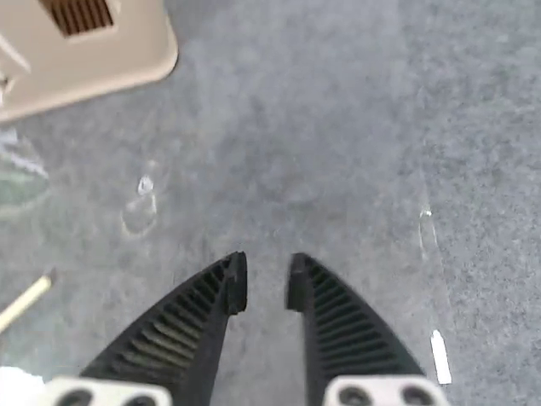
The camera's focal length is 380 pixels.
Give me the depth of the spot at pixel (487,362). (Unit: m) 0.246 m
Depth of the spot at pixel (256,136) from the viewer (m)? 0.237 m
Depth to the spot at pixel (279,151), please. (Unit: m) 0.239 m
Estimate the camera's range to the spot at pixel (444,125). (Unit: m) 0.259 m
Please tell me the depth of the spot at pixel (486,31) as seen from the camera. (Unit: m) 0.272 m
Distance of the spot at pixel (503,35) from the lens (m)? 0.274 m
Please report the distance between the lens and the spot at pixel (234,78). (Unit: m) 0.239 m
